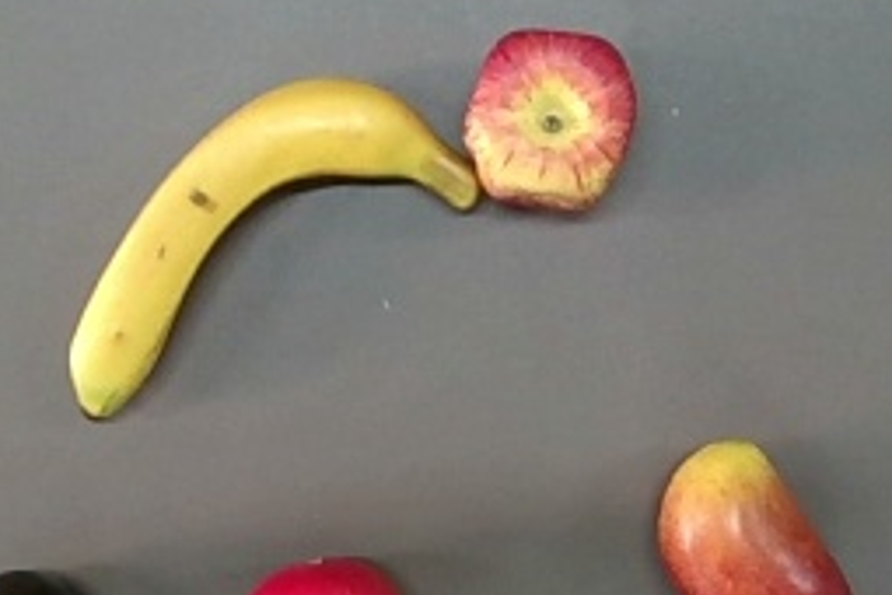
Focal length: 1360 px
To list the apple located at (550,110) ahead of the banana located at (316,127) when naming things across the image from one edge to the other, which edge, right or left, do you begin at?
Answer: right
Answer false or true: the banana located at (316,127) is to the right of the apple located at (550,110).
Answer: false
